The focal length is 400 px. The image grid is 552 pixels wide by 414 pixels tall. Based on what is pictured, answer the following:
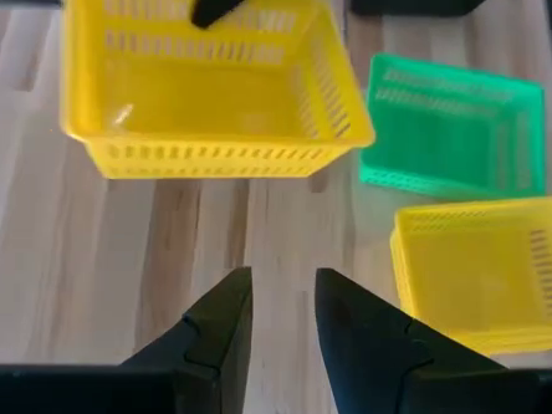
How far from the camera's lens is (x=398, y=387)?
0.062 m

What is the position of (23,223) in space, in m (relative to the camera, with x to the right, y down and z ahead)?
(-0.231, 0.015, 0.351)

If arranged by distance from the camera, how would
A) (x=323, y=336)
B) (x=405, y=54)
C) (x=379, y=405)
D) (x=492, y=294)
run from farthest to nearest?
(x=405, y=54), (x=492, y=294), (x=323, y=336), (x=379, y=405)

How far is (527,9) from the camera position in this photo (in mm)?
472

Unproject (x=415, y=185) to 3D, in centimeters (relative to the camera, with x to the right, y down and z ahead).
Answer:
(12.2, -1.8, 36.0)

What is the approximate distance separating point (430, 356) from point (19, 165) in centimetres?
41.0

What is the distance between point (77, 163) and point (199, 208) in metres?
0.125

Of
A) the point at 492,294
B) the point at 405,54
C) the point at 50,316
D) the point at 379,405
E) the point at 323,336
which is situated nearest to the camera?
the point at 379,405

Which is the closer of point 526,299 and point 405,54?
point 526,299

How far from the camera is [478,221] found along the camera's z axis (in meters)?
0.353

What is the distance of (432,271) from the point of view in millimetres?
367

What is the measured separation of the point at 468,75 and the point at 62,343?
0.422 m

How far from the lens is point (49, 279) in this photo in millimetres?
339

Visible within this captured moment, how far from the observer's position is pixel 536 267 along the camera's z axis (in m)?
0.367

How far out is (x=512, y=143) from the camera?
38.2cm

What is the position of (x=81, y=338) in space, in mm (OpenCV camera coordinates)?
(-165, 112, 328)

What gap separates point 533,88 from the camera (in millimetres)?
365

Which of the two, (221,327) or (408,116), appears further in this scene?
(408,116)

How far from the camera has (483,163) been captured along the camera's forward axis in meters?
0.404

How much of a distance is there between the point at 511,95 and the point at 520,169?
70 millimetres

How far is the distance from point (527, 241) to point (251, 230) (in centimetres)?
25.0

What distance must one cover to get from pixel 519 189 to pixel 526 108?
0.076 meters

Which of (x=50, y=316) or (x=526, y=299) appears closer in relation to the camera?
(x=50, y=316)
